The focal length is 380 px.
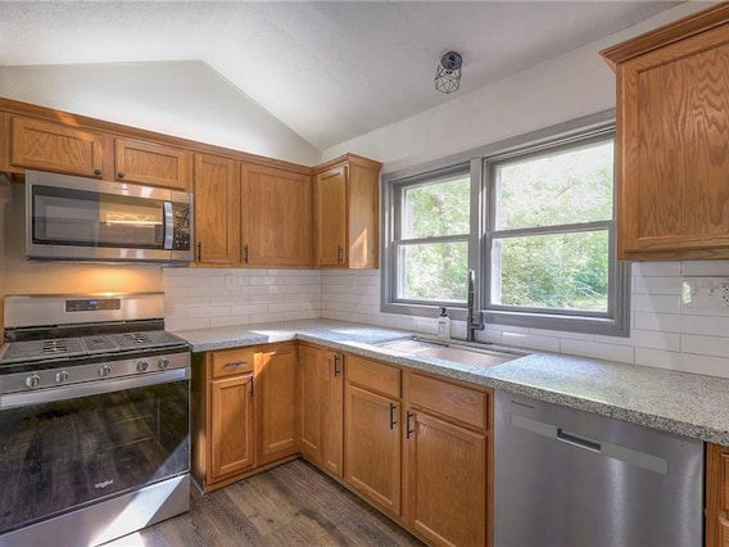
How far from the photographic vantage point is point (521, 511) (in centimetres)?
143

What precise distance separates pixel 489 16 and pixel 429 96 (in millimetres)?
684

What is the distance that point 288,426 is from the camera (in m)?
2.63

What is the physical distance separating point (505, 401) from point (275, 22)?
94.2 inches

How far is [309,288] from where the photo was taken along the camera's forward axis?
3.49 m

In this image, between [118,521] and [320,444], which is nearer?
[118,521]

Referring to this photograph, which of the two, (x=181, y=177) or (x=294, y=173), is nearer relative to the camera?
(x=181, y=177)

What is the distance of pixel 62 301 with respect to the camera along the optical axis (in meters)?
2.26

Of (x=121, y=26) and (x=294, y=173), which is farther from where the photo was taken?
(x=294, y=173)

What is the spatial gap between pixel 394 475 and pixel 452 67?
87.6 inches

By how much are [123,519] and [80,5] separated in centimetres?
257

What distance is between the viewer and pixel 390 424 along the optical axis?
198 cm

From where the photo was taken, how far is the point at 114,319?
2.42 m

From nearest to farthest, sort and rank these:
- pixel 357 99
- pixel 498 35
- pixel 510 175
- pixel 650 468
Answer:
pixel 650 468, pixel 498 35, pixel 510 175, pixel 357 99

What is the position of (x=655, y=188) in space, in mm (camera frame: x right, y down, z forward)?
(1053, -309, 1351)

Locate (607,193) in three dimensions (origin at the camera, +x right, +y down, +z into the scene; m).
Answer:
(1.22, -0.40, 1.87)

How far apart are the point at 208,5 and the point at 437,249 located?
2.03 m

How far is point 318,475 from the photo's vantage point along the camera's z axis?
250 cm

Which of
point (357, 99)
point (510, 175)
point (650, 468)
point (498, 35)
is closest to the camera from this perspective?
point (650, 468)

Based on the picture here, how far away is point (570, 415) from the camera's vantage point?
128 cm

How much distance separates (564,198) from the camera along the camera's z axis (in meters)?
2.05

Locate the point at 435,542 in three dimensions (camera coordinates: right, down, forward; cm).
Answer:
(33, 125, 175)

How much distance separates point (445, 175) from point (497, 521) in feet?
6.68
